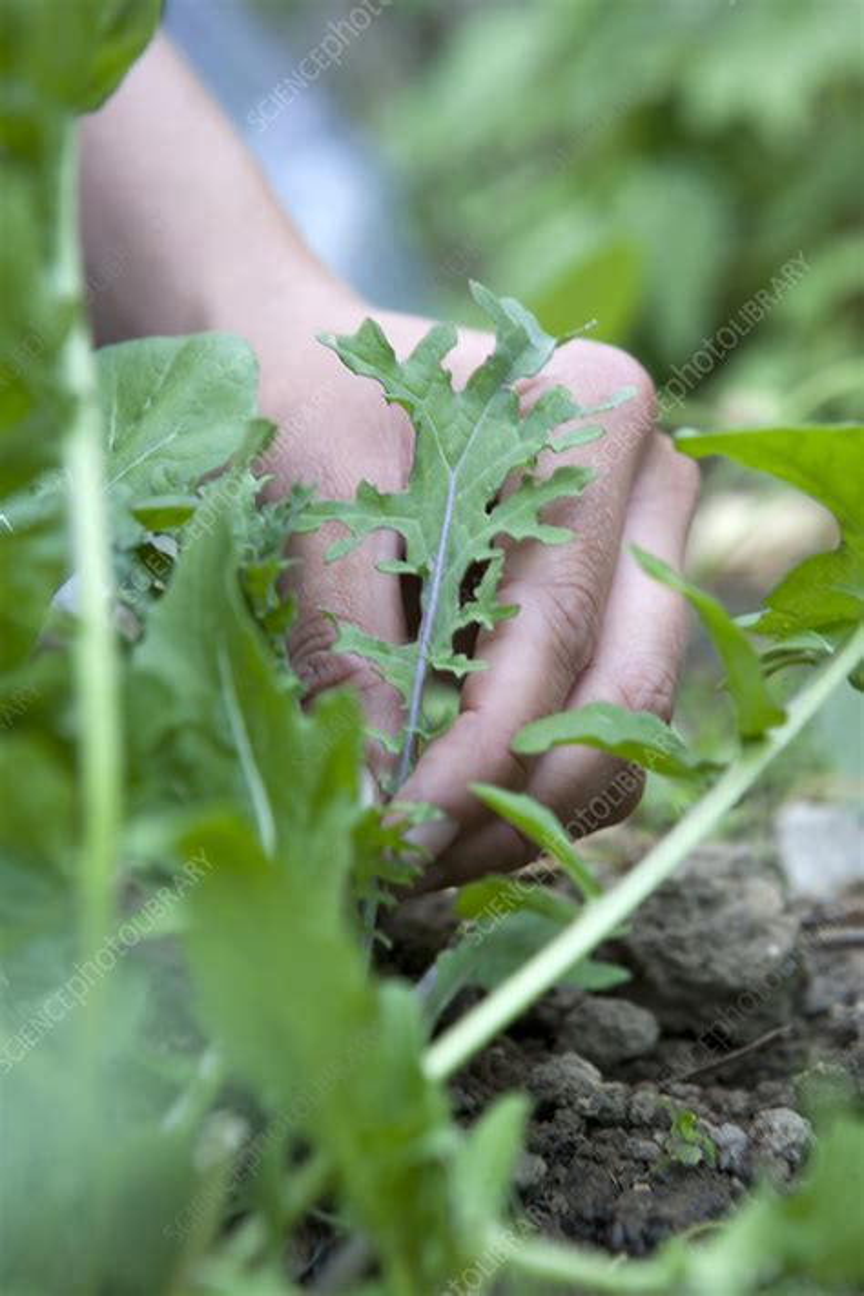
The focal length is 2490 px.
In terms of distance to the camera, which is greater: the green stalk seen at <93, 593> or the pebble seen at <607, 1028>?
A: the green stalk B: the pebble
B

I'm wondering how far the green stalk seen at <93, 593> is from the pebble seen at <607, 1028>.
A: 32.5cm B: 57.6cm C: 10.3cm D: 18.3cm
D

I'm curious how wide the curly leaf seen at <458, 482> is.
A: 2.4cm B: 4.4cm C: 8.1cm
B

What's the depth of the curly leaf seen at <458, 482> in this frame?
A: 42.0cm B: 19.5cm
A

